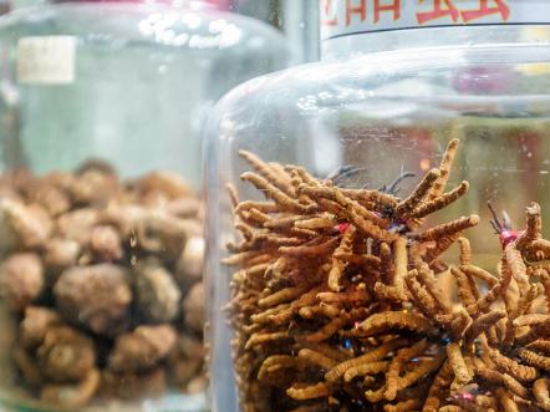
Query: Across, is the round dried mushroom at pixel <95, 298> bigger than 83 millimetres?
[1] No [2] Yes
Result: 1
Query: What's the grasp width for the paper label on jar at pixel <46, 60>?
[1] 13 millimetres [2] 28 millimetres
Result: 2
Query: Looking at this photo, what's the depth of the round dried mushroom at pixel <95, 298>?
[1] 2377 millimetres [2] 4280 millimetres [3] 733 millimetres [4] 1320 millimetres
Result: 3
